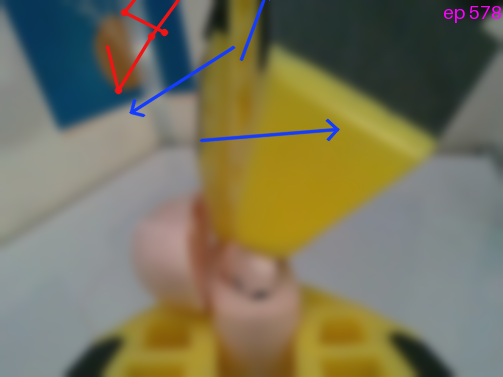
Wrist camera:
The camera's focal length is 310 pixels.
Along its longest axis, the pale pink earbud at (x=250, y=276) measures 1.2 cm.
